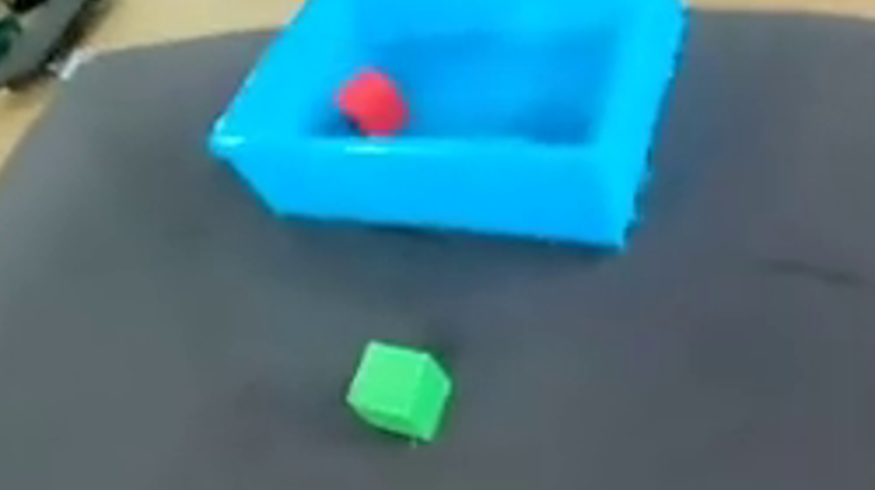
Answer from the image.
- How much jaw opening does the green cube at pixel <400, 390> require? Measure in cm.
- 4.3 centimetres or so.
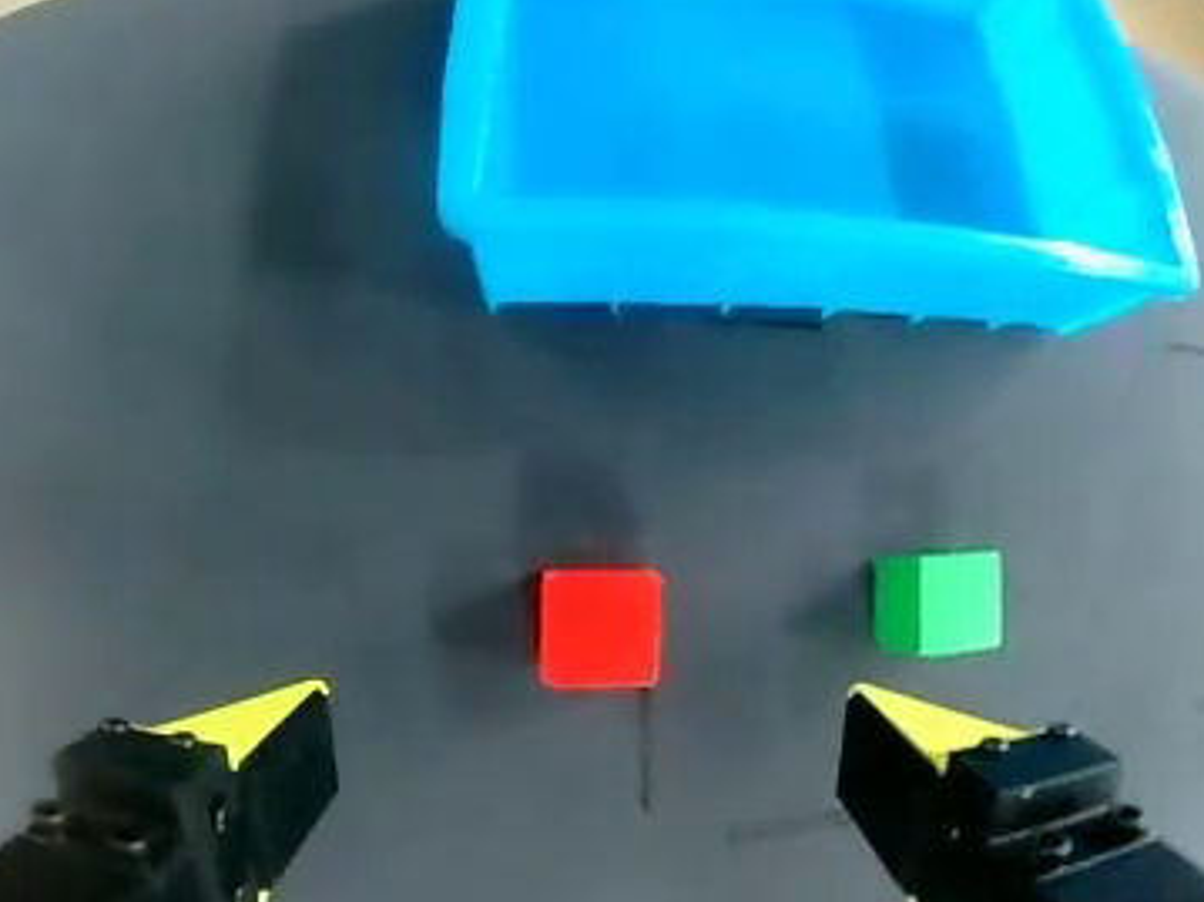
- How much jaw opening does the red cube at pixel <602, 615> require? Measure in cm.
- 3.0 centimetres or so.
